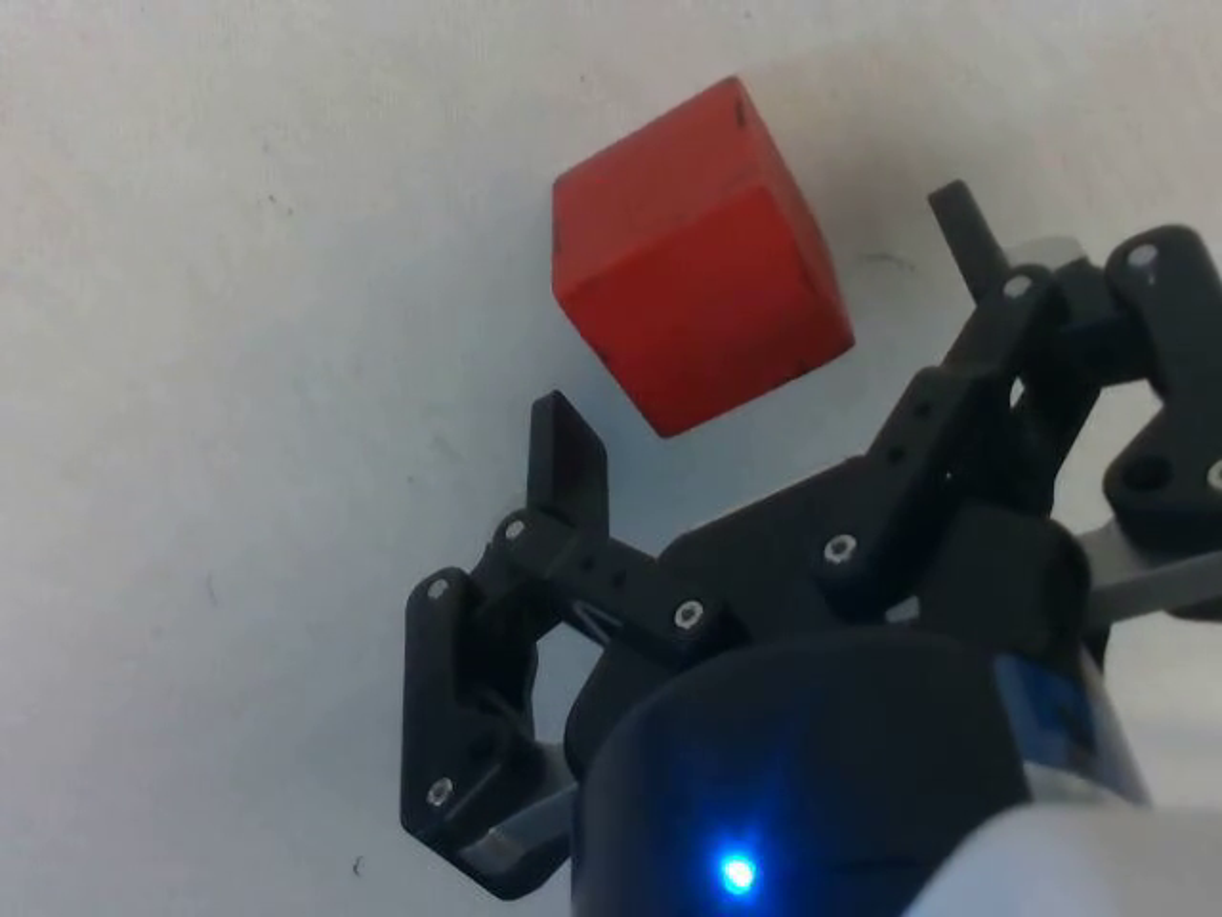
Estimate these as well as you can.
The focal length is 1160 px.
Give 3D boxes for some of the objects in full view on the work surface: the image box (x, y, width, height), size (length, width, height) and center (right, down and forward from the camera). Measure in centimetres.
1. red cube: [554, 78, 299, 358], [5.0, 4.8, 5.4], [2.0, -4.7, 26.0] cm

